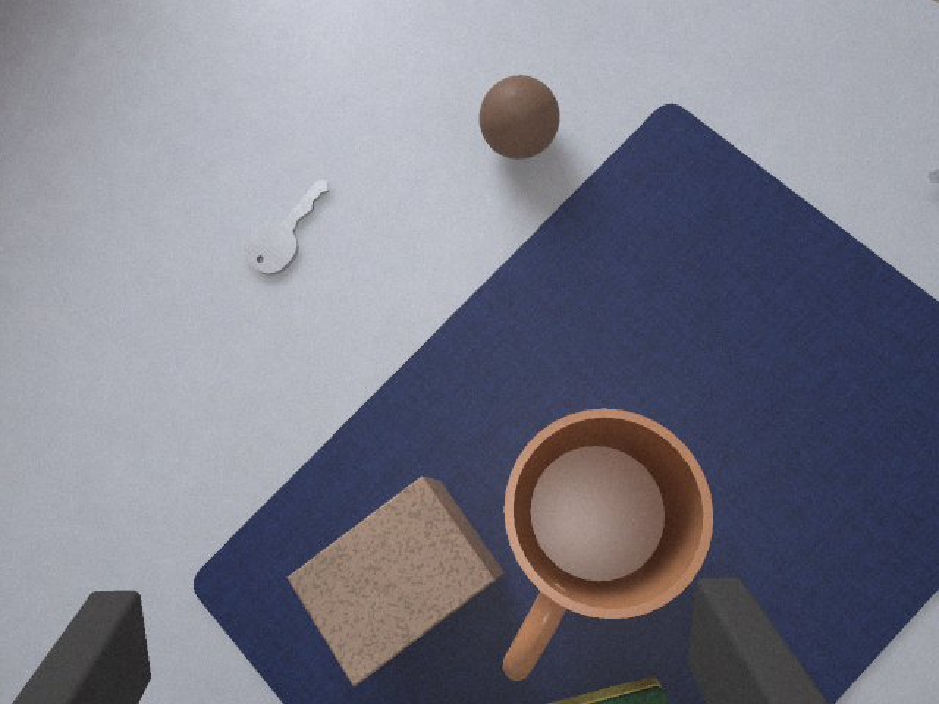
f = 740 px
- gripper-frame in-plane gripper move to the point at (204,251): 119 mm to the left, 31 mm up
- the box near (393,577) offset left or right of the gripper: 14 mm to the left
- fingers to the ball near (520,118) forward along the gripper's pointing direction: 239 mm
- fingertip-to-mug near (603,522) lateral offset: 80 mm to the right
- TCP advance needed to reach the box near (393,577): 139 mm
- hand move to the key near (280,236): 75 mm to the left, 40 mm up, 272 mm forward
- tool tip to the mug near (603,522) along axis: 169 mm
- lateral correction for the ball near (520,118): Right
